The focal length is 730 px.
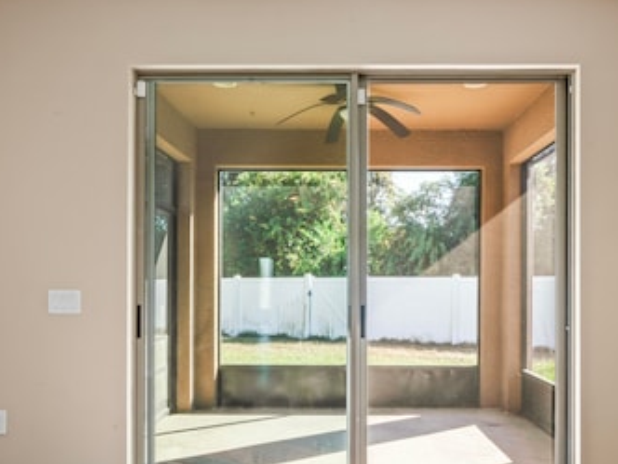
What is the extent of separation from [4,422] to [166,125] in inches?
68.8

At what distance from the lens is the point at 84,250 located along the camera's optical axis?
3803 millimetres

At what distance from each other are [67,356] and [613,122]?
10.0 feet

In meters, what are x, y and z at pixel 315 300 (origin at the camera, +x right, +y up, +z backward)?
(0.04, -0.37, -3.83)

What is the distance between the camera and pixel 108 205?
381 cm

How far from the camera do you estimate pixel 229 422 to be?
384cm

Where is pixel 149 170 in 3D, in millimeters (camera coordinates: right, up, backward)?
(-837, 320, -3916)

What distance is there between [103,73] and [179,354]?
1515mm

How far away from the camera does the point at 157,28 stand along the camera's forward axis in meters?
3.86

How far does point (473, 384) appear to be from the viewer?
377 centimetres

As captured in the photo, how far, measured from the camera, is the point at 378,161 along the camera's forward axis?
3.86 m

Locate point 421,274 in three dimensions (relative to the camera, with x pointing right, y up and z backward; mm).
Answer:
(596, -228, -3803)

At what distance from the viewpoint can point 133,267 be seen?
3.83 meters

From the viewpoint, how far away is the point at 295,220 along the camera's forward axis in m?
3.86

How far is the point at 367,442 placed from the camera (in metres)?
3.76

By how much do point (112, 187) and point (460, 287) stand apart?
6.16 feet

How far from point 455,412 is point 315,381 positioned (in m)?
0.76

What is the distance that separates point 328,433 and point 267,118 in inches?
66.7
